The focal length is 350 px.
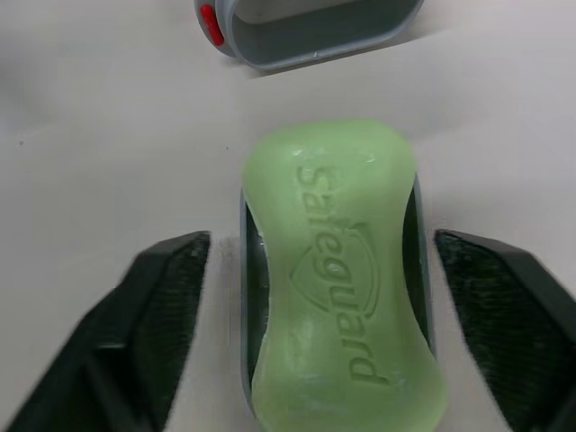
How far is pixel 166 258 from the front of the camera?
0.239 ft

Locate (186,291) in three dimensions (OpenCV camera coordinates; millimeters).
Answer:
(-24, 17, 82)

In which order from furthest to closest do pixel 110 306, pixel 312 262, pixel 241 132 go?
pixel 241 132 > pixel 312 262 > pixel 110 306

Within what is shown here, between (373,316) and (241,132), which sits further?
(241,132)

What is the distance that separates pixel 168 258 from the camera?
2.88 inches

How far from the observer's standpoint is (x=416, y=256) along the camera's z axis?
10.0 cm

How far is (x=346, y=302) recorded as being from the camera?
0.083 m

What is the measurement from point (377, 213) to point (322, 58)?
2.66 inches

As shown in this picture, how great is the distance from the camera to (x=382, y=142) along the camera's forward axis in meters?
0.093

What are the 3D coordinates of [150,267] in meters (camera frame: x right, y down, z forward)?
(-0.028, 0.010, 0.070)

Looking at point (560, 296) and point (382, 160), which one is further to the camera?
point (382, 160)

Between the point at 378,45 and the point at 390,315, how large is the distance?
0.096 meters

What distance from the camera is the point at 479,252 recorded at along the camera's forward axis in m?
0.081

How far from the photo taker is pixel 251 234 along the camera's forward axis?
0.106 m

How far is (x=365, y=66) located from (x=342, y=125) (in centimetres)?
4.4

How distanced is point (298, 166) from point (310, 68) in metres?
0.055

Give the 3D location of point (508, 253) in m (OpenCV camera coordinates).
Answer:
(0.046, 0.008, 0.074)

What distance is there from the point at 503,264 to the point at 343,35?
0.093 metres

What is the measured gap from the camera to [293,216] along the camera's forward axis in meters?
0.088

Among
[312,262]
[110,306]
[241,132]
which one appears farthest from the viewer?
[241,132]

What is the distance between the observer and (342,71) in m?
0.126

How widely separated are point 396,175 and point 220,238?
5.4 centimetres

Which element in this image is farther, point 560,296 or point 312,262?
point 312,262
